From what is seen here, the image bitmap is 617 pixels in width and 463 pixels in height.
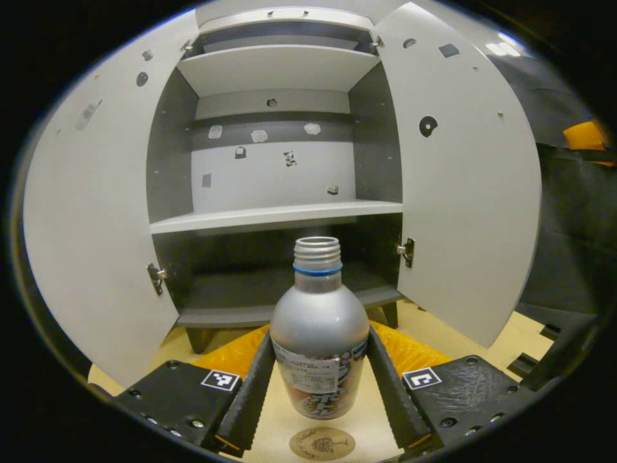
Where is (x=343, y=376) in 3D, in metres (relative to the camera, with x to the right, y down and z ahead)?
(0.019, 0.098, 0.092)

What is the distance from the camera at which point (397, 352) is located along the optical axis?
9.0 cm

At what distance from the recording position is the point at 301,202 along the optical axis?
58.3 cm

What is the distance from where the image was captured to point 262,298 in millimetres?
372

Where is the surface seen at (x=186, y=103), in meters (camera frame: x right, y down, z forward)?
(-0.333, -0.385, 0.370)

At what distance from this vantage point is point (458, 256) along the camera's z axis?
219mm

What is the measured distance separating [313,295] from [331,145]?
0.571 metres

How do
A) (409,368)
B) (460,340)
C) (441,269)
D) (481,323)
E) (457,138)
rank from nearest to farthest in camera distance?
(409,368), (481,323), (457,138), (441,269), (460,340)

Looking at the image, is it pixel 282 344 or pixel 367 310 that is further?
pixel 367 310

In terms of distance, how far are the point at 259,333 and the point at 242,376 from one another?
5.3cm

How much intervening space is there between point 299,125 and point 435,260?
0.534m

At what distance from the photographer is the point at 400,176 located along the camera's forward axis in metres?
0.354

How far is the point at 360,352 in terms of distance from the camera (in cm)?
9.7

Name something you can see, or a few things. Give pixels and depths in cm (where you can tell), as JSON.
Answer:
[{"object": "silver bottle", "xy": [319, 328], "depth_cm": 9.1}, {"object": "round brown coaster", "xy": [321, 444]}, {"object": "grey cabinet", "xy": [272, 212], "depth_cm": 29.8}]

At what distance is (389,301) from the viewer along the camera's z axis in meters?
0.334

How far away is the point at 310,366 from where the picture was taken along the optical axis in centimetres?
8.7

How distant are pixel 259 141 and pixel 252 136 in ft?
0.089

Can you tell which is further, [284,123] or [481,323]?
[284,123]
